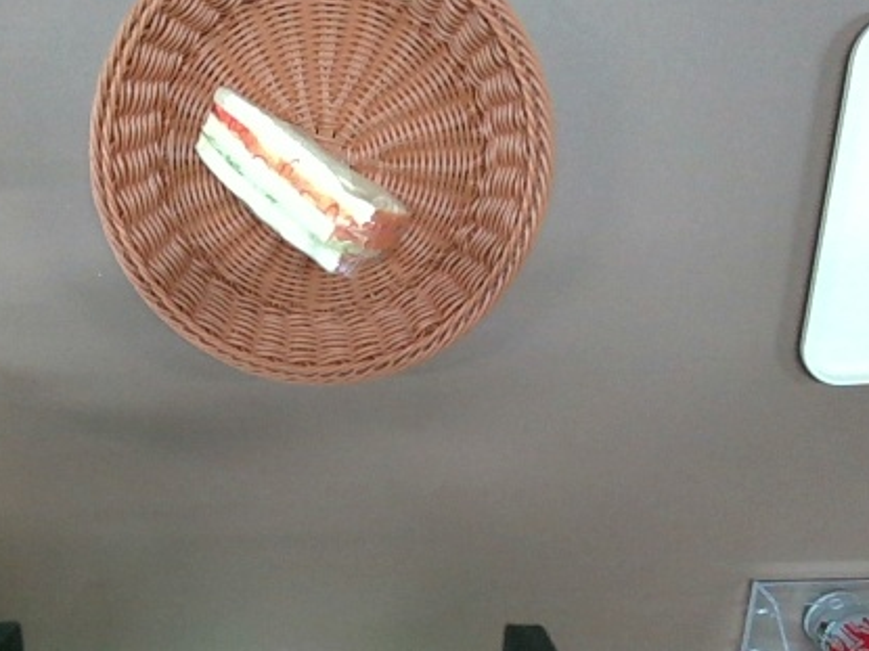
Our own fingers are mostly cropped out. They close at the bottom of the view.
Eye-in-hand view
Operator: State the lateral offset of the round reddish-brown basket at <179, 273> with respect to the gripper tips. Use cm. Roughly is fine. Count left as positive.
Robot: 9
Operator: How far to go forward till I'm level with the sandwich at <300, 185>? Use cm. Roughly is fine.
Robot: 33
Operator: Distance from the jaw tips to the round reddish-brown basket at <179, 273> along the approach axis? Use cm. Roughly is fine.
Robot: 41
Operator: Does the direction the gripper faces take it within 5 centimetres of the sandwich at <300, 185>?
Robot: no
